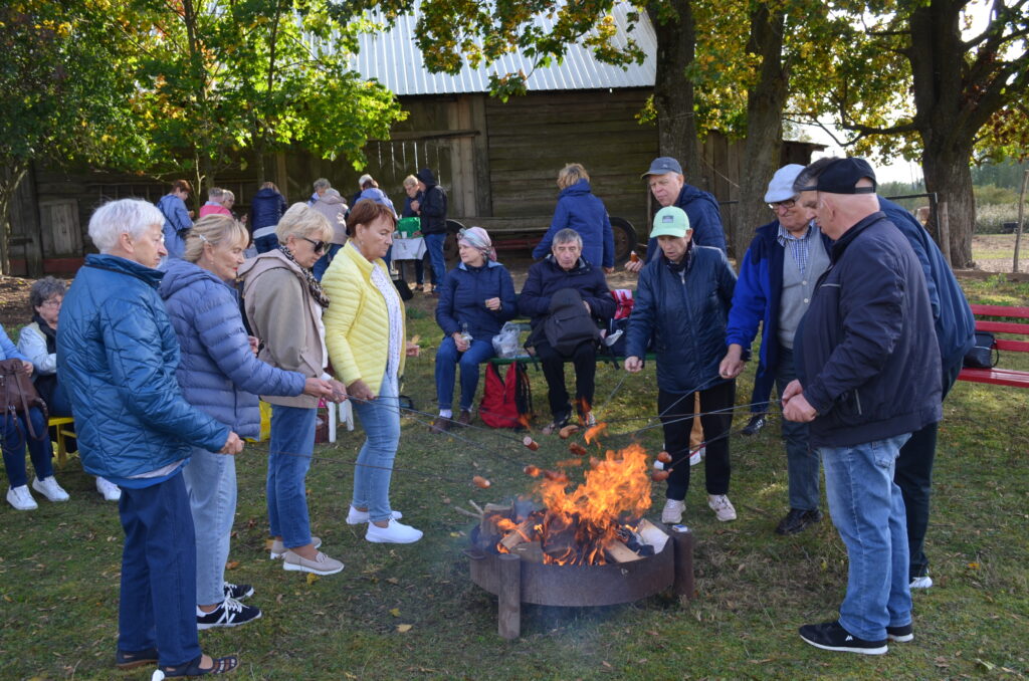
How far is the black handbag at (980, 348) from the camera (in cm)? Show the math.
Endpoints: (980, 331), (980, 369)
True size ≈ 26.7 cm
Size in pixels = 369 - 331 = 38 px
Focal length ≈ 870 px
Distance = focal length × true size / size in pixels = 870 × 26.7 / 38 = 611.3 cm
